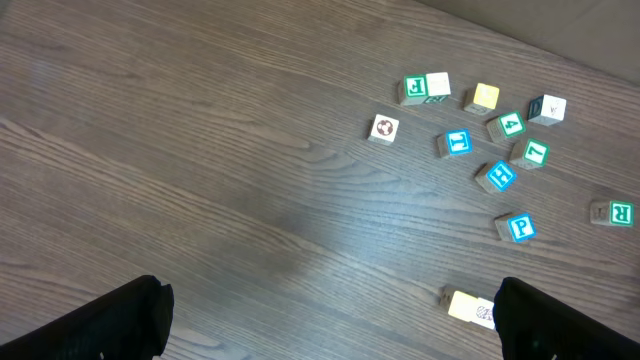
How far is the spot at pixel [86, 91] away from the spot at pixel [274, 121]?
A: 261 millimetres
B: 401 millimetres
A
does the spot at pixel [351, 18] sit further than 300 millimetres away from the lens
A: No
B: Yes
B
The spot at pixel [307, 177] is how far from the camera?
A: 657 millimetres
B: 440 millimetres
B
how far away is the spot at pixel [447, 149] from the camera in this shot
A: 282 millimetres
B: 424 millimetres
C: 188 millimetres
B
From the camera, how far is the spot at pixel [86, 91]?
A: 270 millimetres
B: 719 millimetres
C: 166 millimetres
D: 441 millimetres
D
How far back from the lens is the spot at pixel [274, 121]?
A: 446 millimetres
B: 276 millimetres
A
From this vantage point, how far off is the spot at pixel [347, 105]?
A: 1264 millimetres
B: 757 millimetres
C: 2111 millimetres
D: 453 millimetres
D
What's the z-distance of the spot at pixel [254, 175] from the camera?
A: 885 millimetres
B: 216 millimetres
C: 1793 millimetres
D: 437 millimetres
D
